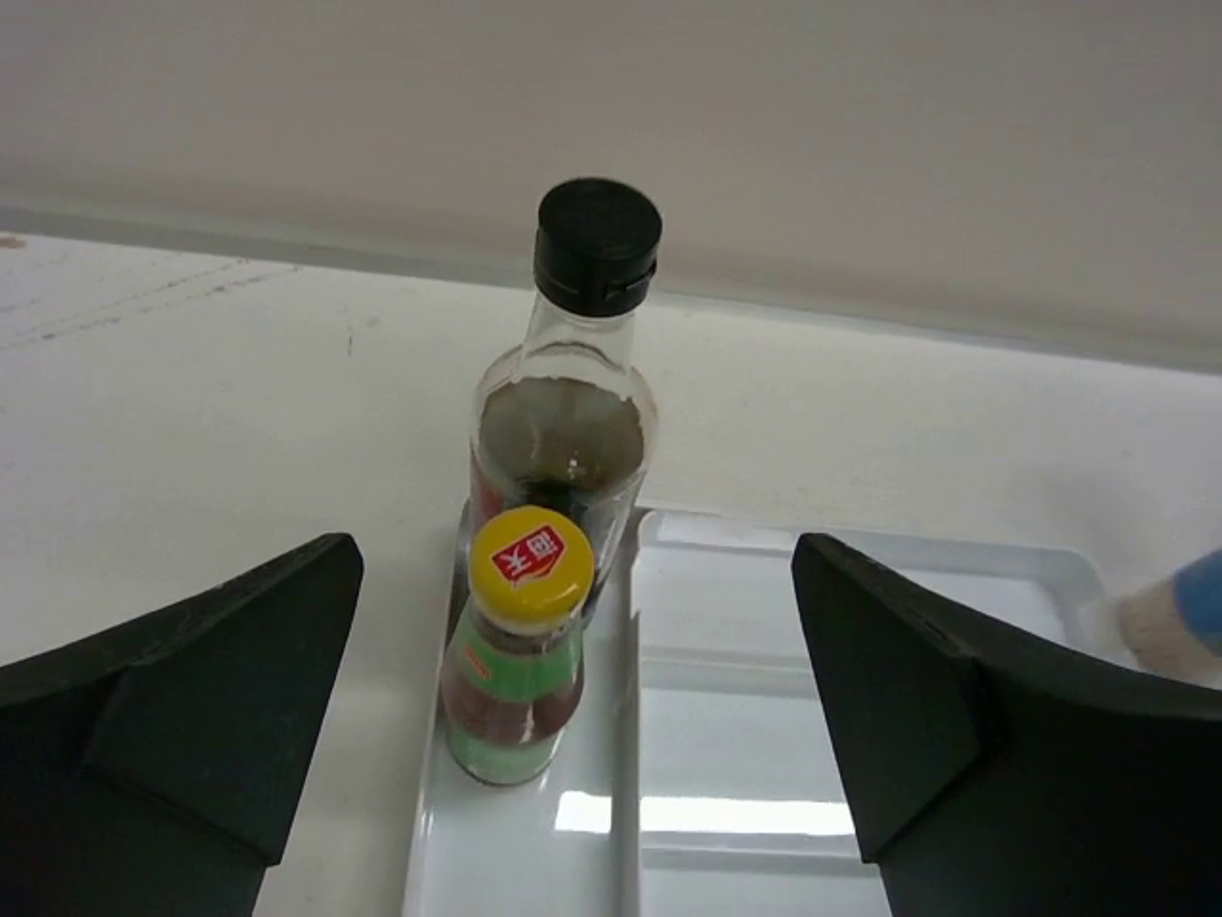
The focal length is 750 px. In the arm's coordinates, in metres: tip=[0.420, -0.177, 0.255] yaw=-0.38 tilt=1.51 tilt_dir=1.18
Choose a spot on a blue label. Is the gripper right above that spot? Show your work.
Blue label: pixel (1198, 583)
Going straight down, the gripper lands at: (515, 740)
Offset right in the image ≈ 0.363 m
Offset up in the image ≈ 0.110 m
Image right, in the arm's axes = (cos(yaw), sin(yaw)) = (cos(-0.38), sin(-0.38)) = (0.929, -0.371)
Image up, in the arm's axes = (-sin(yaw), cos(yaw)) = (0.371, 0.929)
Move = offset right × image right + offset up × image up = 0.363 × (0.929, -0.371) + 0.110 × (0.371, 0.929) = (0.378, -0.032) m
Goal = tip + move = (0.420, -0.177) + (0.378, -0.032) = (0.798, -0.209) m
Length of the move = √(0.378² + (-0.032)²) = 0.379 m
Lined up (within 0.02 m)? 0.379 ≥ 0.02, so no
